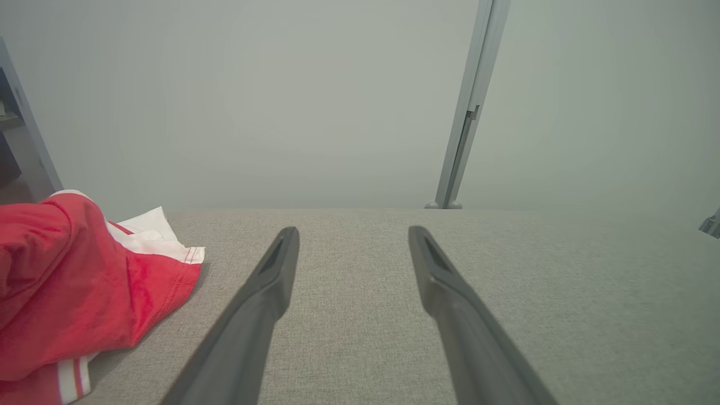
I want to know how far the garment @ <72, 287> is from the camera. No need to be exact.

18 cm

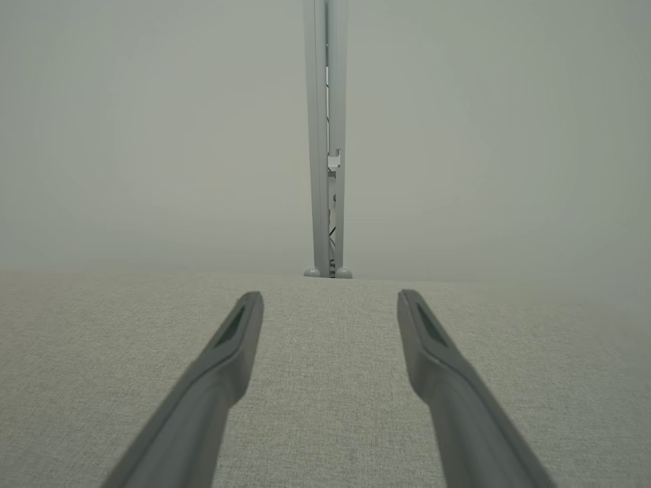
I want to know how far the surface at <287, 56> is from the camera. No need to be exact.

62 cm

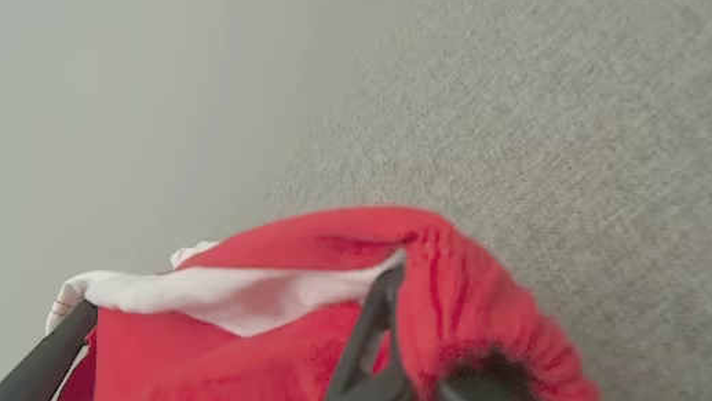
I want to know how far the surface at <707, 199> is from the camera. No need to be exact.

10 cm

